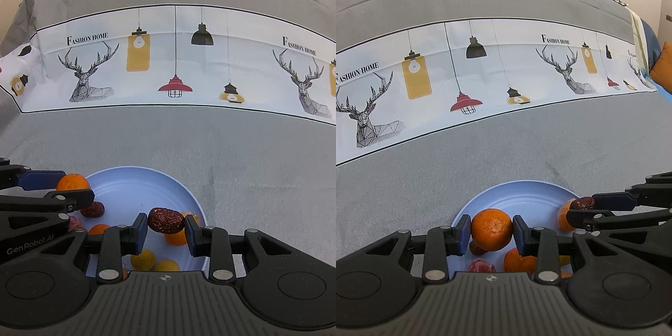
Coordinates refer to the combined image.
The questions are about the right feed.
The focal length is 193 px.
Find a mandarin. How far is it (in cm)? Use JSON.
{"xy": [491, 229], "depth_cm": 14.1}
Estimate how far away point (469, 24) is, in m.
0.404
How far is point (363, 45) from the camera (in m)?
0.314
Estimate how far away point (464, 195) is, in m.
0.281
